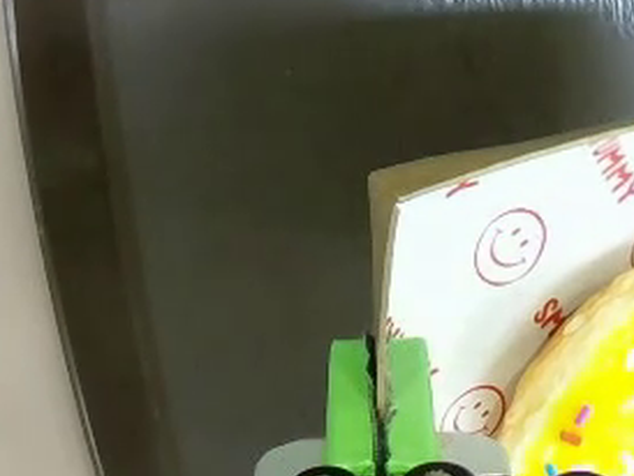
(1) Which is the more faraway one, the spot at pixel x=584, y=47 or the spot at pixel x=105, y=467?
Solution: The spot at pixel x=105, y=467.
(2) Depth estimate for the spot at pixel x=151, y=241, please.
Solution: 0.289 m.
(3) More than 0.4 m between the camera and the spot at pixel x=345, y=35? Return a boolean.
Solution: False
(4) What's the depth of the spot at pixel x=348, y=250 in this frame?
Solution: 0.289 m.
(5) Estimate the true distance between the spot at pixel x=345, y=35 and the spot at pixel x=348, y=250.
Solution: 0.074 m.
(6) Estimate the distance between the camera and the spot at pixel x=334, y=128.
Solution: 0.274 m.
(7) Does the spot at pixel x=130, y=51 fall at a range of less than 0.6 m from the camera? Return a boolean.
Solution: True
